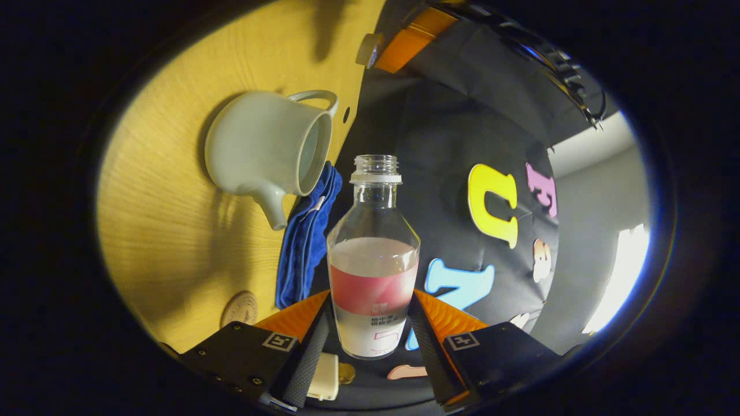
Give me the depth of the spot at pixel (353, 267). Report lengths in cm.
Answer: ~9.6 centimetres.
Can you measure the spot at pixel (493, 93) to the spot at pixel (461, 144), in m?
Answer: ~0.317 metres.
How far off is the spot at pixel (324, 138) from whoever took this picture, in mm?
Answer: ~72 millimetres.
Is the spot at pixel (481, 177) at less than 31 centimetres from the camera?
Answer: No.
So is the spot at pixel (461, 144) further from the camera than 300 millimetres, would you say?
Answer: Yes.
